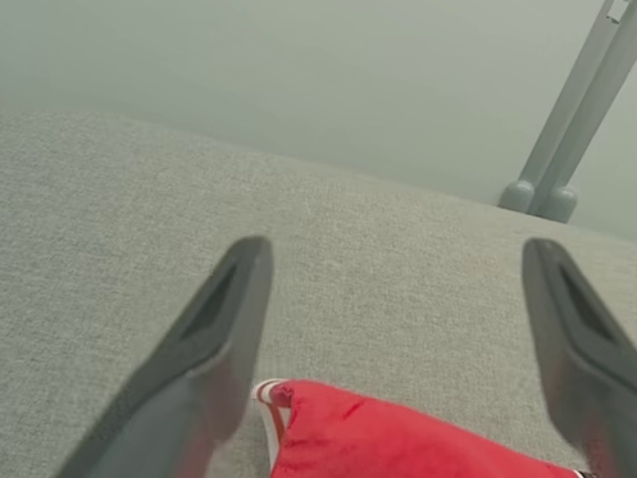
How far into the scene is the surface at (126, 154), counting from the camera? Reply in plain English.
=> Maybe 40.1 cm.
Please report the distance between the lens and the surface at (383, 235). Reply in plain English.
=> It's about 39.0 cm away.
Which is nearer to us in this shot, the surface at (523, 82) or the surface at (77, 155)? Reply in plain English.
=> Should be the surface at (77, 155).
